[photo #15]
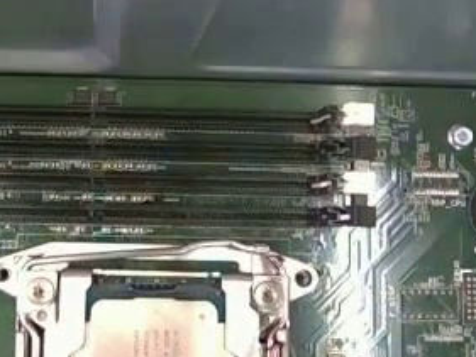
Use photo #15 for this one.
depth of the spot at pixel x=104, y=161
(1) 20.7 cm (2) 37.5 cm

(1)

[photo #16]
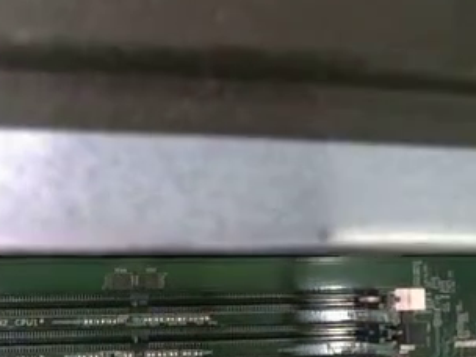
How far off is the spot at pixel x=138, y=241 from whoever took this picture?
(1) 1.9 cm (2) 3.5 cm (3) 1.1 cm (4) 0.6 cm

(2)

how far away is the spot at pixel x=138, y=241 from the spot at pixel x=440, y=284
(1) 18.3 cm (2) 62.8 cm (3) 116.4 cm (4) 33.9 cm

(1)

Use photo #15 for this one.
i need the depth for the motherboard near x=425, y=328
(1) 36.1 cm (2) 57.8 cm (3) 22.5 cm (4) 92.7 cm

(3)

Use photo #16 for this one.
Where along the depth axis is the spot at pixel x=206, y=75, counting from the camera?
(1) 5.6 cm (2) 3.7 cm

(2)

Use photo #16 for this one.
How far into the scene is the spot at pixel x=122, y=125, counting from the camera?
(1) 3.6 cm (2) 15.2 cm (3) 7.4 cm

(1)

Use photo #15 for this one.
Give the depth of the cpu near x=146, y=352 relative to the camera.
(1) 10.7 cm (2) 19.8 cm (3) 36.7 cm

(2)

